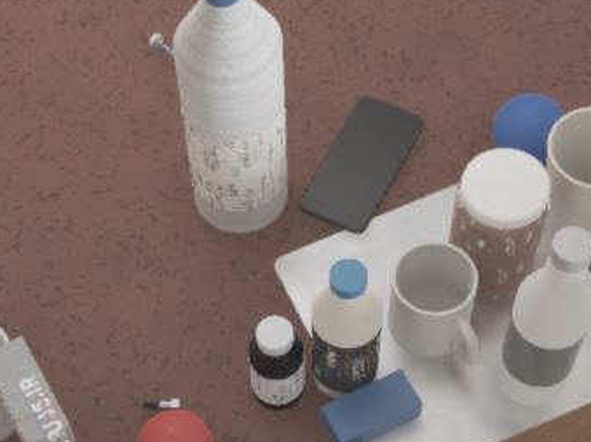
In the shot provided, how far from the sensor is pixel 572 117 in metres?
1.28

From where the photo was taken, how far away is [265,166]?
4.158 ft

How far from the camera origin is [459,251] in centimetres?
124.2

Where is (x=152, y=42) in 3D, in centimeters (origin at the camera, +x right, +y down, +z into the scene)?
(-14.4, -17.9, 145.1)

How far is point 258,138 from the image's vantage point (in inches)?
48.20

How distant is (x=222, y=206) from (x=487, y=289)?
9.73 inches

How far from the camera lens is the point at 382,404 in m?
1.23

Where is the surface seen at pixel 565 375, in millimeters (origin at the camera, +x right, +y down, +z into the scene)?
(223, 129, 1218)

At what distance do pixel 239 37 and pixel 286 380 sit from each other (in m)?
0.29

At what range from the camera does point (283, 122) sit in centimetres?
125.3

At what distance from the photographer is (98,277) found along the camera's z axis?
132.9 cm

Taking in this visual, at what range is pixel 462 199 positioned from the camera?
3.980 ft

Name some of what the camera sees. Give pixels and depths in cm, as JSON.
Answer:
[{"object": "block", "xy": [370, 411], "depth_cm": 122.5}, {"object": "bottle", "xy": [346, 329], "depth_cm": 115.0}, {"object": "mug", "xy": [434, 289], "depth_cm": 131.2}]

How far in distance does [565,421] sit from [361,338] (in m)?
0.95

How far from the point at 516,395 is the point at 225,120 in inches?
13.55
